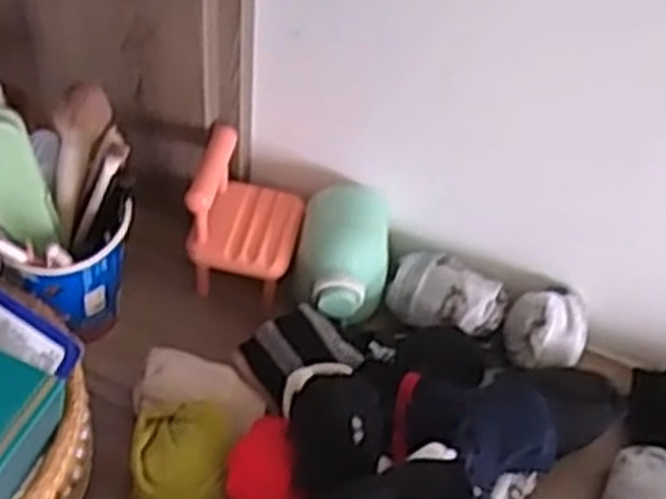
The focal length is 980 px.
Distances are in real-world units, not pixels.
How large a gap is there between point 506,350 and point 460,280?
0.063 meters

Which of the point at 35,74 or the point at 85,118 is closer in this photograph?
the point at 85,118

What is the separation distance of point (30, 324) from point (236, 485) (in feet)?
0.521

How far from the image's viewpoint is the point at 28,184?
0.605 meters

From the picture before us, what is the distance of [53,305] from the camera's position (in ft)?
2.054

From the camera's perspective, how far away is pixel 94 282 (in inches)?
24.65

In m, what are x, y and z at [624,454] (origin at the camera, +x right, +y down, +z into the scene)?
(0.187, 0.132, 0.644)

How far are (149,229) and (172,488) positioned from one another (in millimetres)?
219

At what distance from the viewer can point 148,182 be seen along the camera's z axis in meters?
0.721

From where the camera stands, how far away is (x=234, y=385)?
25.40 inches

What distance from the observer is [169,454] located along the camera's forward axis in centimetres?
58.4

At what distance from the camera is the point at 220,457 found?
0.583m

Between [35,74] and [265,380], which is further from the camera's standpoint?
[35,74]

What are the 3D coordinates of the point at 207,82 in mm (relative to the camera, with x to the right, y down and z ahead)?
(-84, -110, 649)

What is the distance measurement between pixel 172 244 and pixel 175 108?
11.1cm

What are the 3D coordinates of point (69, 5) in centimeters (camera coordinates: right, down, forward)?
(-17.5, -16.2, 64.8)

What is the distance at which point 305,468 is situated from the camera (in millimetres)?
565

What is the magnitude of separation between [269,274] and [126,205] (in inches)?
4.40

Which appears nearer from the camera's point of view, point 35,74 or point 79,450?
point 79,450

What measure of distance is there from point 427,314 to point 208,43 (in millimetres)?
236

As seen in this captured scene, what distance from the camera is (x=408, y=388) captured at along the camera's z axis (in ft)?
2.020
